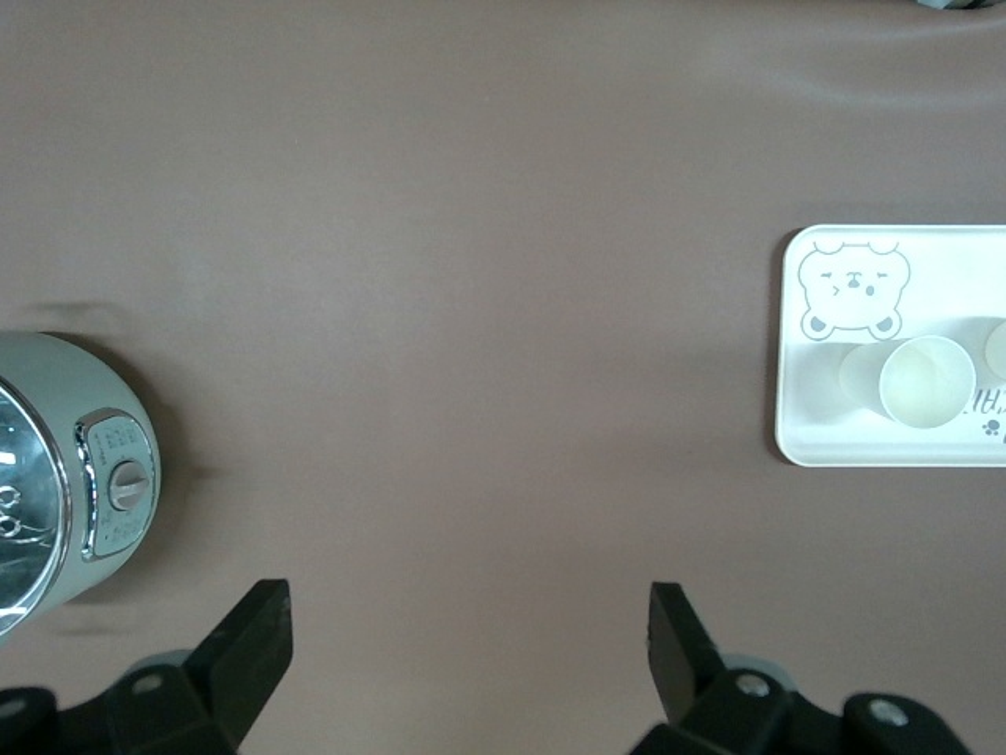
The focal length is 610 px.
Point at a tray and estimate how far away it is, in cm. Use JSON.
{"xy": [931, 279], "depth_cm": 55.5}
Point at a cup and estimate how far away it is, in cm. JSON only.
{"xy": [917, 381], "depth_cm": 50.0}
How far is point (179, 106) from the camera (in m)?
0.548
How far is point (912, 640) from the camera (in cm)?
58.9
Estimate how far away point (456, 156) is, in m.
0.550
